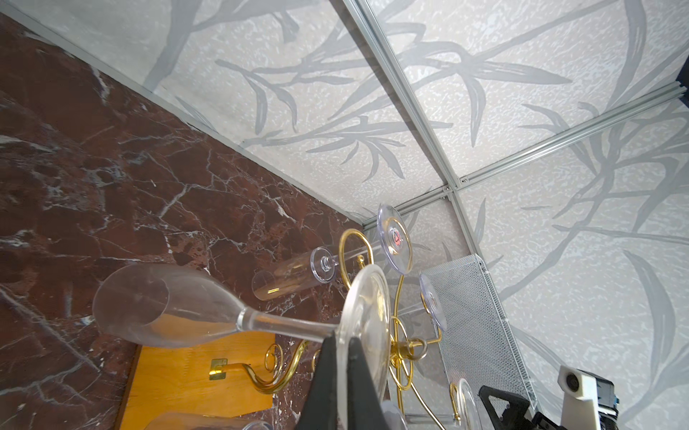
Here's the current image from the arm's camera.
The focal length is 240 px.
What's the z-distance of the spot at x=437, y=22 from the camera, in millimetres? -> I'd say 445 millimetres.
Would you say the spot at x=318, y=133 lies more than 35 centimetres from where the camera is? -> Yes
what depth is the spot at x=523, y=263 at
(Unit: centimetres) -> Approximately 71.6 centimetres.
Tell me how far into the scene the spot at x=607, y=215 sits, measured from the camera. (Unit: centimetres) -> 64.1 centimetres, roughly.
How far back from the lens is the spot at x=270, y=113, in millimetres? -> Its depth is about 558 millimetres.
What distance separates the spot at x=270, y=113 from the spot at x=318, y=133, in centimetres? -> About 12.7 centimetres, straight-line.
